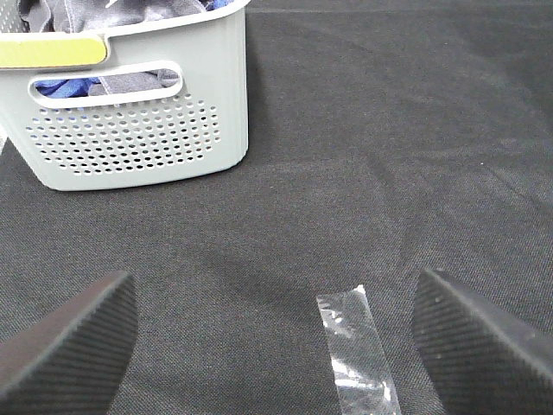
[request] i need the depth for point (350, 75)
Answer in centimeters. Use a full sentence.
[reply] Point (350, 75) appears at a camera distance of 59.4 cm.
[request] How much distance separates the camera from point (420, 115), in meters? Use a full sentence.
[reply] In this image, the depth of point (420, 115) is roughly 0.541 m.
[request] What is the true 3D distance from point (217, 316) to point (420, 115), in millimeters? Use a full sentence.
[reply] The vector from point (217, 316) to point (420, 115) has a length of 353 mm.
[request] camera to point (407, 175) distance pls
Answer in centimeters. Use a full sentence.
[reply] Looking through the camera, point (407, 175) is about 47.5 cm away.
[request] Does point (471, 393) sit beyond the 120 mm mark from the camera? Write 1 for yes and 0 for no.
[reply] 0
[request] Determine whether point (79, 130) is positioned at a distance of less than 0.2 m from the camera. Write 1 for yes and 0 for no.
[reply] 0
